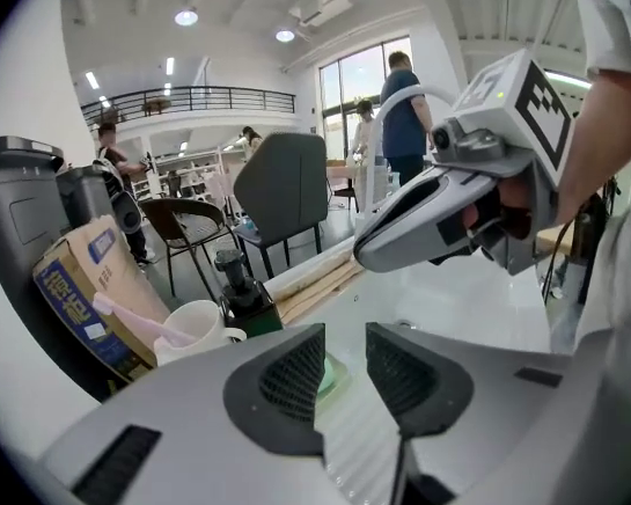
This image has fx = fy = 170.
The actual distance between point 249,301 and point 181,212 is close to 93 centimeters.
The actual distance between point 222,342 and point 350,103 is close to 577 centimeters.
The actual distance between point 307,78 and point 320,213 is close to 619 centimeters.
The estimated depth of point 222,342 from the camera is 19 centimeters.
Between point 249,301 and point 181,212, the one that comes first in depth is point 249,301.
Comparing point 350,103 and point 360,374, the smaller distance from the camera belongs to point 360,374.
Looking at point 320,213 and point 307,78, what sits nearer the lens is point 320,213.
